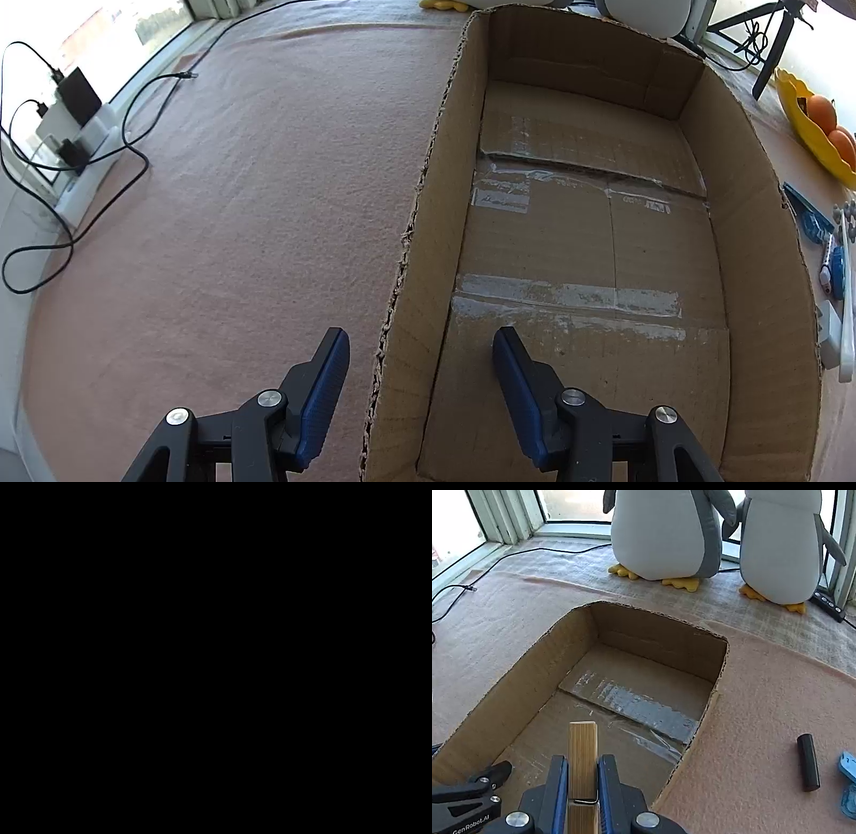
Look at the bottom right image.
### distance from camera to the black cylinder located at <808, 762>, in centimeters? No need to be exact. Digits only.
22

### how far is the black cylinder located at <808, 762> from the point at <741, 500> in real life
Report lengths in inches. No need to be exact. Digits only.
14

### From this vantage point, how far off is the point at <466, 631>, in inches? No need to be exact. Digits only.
16

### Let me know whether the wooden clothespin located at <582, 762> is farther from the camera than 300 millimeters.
nope

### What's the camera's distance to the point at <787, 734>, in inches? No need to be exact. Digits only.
10

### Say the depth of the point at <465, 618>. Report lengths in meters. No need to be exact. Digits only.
0.43

